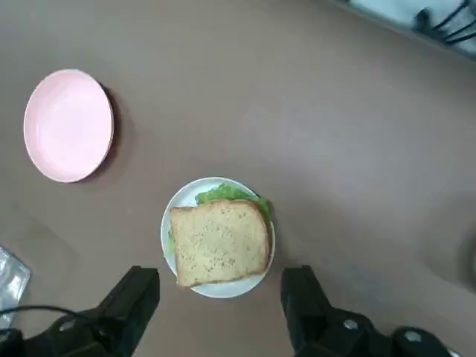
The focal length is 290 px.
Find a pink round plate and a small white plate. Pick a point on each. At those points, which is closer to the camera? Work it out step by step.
Pink round plate: at (68, 123), depth ≈ 53.3 cm
Small white plate: at (222, 290), depth ≈ 44.1 cm
Comparison: 44.1 < 53.3
Closer to the camera: small white plate
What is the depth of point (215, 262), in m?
0.383
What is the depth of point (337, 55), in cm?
40.1
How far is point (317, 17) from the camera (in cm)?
40.8
